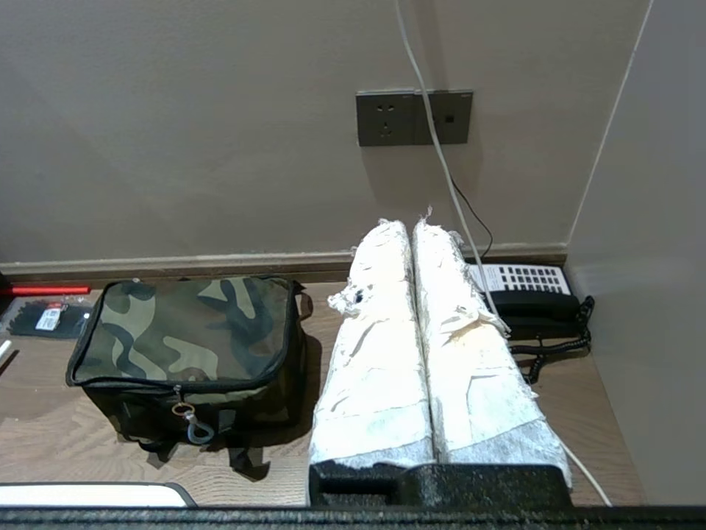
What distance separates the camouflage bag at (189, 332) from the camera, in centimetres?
72.3cm.
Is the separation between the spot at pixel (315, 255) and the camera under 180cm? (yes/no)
Yes.
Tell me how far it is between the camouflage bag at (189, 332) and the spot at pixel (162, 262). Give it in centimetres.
32.0cm.
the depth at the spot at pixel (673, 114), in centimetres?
58.0cm.
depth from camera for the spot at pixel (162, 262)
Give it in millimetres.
988mm.
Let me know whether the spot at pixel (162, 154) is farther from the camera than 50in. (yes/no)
No.
